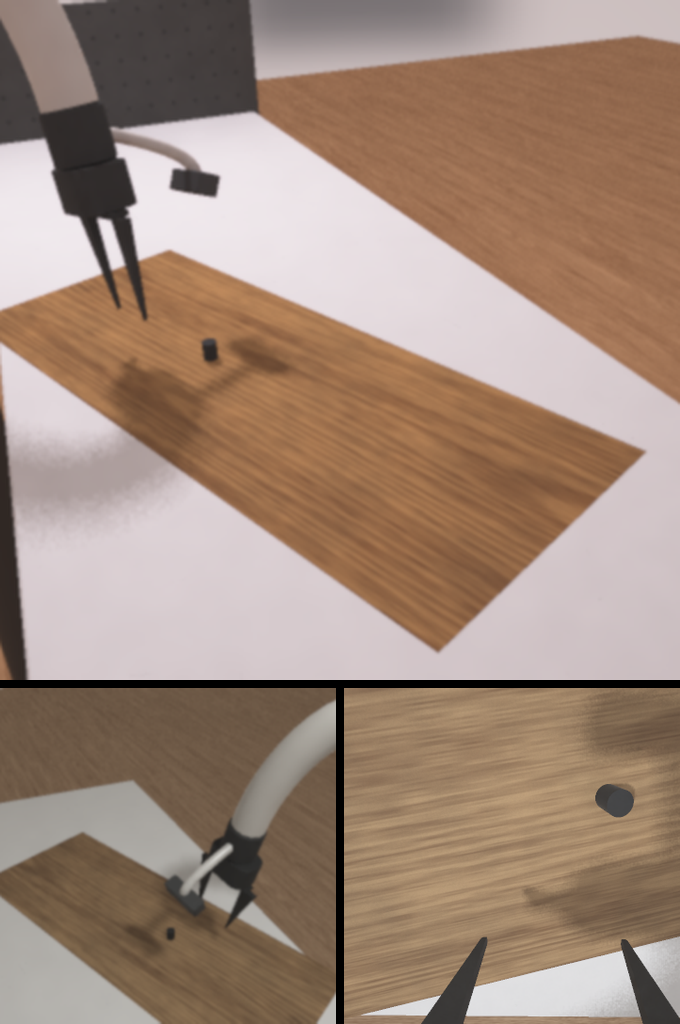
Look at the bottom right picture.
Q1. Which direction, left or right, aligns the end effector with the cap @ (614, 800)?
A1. right

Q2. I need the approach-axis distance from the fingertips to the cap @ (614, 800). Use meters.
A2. 0.045

